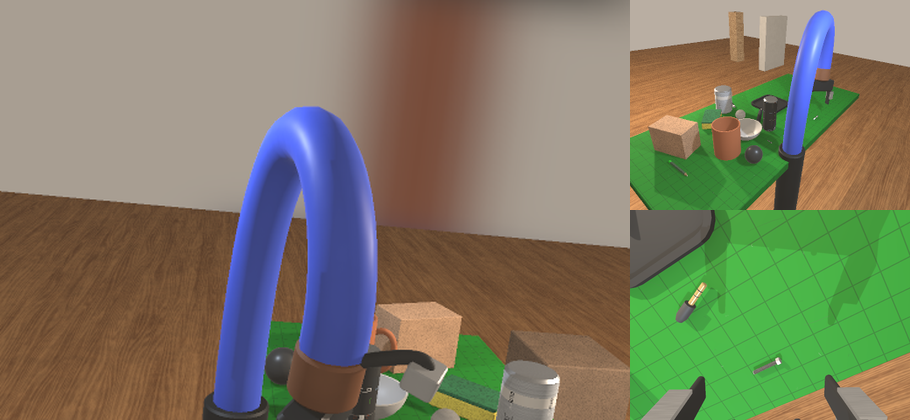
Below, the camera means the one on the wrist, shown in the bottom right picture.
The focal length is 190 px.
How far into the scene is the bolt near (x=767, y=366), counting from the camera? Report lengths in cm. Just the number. 22.5
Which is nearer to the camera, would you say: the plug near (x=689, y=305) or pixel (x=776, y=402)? plug near (x=689, y=305)
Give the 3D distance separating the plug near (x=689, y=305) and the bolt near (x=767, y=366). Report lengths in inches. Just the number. 4.5
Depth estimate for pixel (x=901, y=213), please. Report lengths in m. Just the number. 0.176
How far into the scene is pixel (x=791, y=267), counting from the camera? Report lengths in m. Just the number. 0.197
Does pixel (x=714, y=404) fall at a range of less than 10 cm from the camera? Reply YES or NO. NO.
